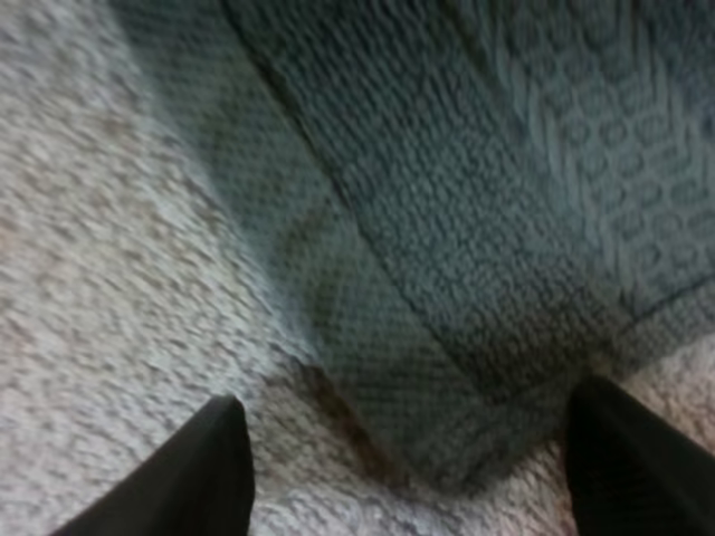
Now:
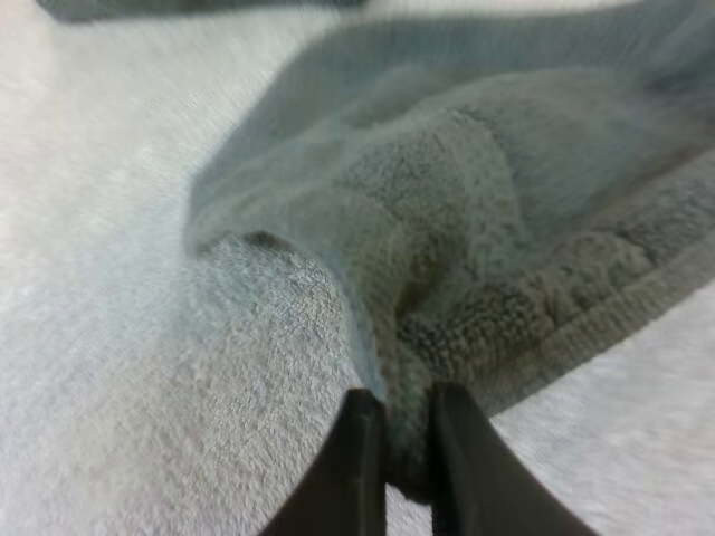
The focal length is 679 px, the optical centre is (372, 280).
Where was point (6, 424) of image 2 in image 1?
out of view
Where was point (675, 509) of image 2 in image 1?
out of view
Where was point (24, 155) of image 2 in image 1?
out of view
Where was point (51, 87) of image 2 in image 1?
out of view
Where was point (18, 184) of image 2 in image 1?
out of view
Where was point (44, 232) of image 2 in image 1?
out of view
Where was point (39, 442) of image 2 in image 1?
out of view
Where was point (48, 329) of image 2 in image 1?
out of view
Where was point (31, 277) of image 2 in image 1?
out of view
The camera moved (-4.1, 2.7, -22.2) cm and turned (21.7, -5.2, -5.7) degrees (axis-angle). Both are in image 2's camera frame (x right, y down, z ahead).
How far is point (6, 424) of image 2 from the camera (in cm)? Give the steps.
Match in image 1: out of view, so can't triangulate
Estimated depth ~ 31.4 cm
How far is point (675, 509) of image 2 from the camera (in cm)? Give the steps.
Match in image 1: out of view, so can't triangulate
Estimated depth ~ 29.3 cm
